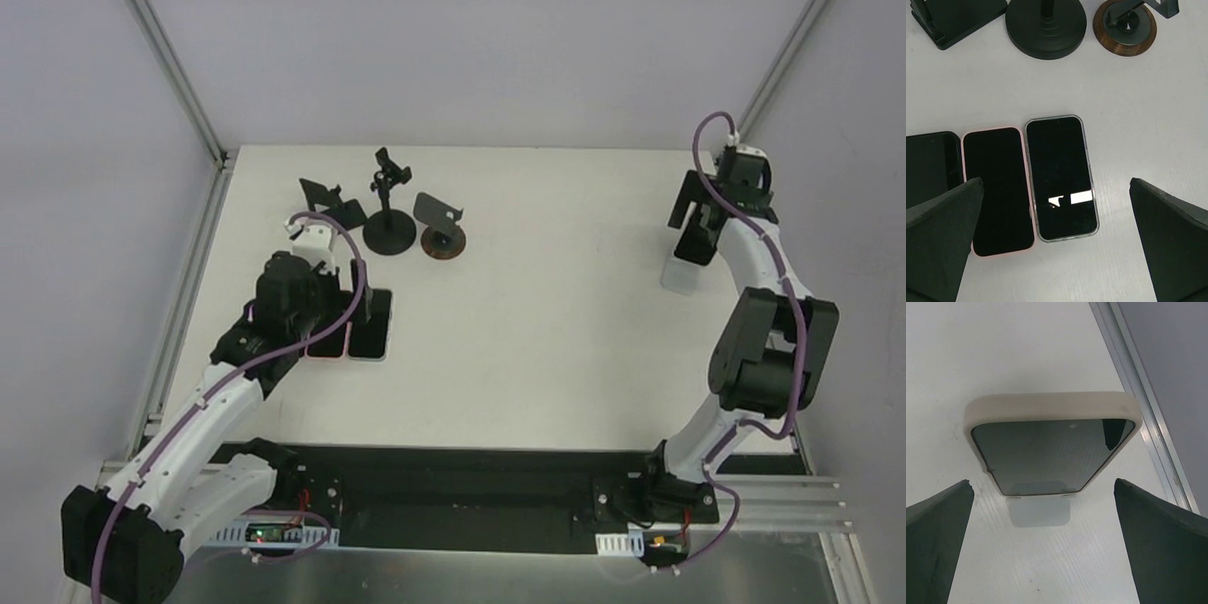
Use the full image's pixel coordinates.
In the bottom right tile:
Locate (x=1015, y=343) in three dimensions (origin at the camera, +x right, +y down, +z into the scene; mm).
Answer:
(-46, -119, 267)

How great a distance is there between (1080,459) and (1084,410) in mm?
49

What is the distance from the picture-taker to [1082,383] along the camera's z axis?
0.275m

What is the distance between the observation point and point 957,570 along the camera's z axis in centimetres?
26.6

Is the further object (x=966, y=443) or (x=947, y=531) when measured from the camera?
(x=966, y=443)

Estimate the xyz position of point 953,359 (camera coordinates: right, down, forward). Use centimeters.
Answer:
(-11.2, -10.1, 26.1)

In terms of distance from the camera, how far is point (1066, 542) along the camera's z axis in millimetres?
278

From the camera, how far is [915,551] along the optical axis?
3.26 inches

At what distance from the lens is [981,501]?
267 mm

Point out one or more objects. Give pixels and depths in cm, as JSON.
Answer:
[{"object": "cream case", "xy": [1051, 443], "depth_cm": 11.4}, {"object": "small white phone stand", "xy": [1038, 513], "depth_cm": 27.0}, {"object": "metal rail", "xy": [1146, 409], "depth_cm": 30.4}]

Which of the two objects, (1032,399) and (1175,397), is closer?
(1032,399)

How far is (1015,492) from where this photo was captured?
20.7 cm

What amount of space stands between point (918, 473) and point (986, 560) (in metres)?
0.122

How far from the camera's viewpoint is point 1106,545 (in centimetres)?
28.3

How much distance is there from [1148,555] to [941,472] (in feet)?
0.755

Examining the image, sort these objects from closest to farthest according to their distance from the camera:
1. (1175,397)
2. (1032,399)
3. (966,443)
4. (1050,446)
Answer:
(1032,399)
(1050,446)
(966,443)
(1175,397)

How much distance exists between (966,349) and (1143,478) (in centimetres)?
24.5

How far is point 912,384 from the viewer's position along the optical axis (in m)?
0.257
